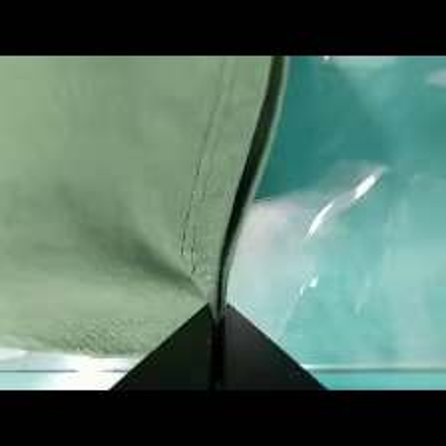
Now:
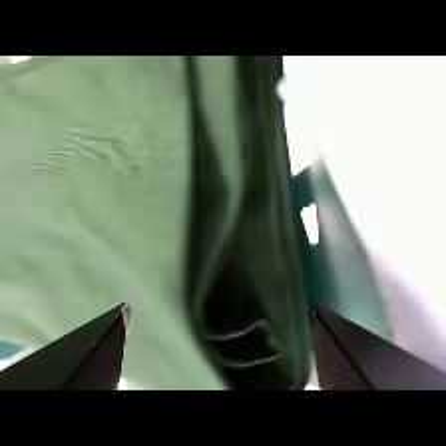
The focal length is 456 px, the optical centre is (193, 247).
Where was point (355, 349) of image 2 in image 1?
on the gripper
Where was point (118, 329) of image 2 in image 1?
on the gripper
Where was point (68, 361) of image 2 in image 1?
on the gripper
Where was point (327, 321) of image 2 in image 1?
on the gripper
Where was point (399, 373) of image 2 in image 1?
on the gripper
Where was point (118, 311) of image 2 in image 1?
on the gripper
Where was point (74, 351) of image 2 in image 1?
on the gripper
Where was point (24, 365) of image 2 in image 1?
on the gripper
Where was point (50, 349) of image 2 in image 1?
on the gripper
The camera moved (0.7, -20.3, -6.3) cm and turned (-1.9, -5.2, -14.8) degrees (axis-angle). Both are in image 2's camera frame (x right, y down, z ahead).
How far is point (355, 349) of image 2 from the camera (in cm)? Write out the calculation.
Same point in image 1: it moves with the camera, so can't triangulate
Depth by eye ≈ 12.5 cm
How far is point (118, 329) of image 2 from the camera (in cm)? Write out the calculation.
Same point in image 1: it moves with the camera, so can't triangulate
Depth by eye ≈ 15.3 cm
